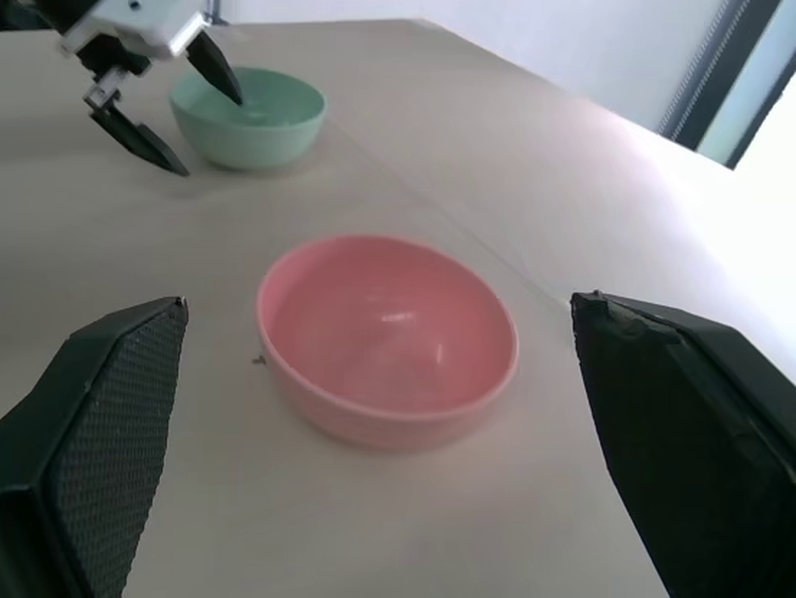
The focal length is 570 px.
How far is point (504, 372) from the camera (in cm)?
25.8
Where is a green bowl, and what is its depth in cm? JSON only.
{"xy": [264, 133], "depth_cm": 42.6}
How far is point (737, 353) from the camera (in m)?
0.069
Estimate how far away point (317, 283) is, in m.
0.315
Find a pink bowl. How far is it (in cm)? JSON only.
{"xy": [390, 346], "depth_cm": 31.9}
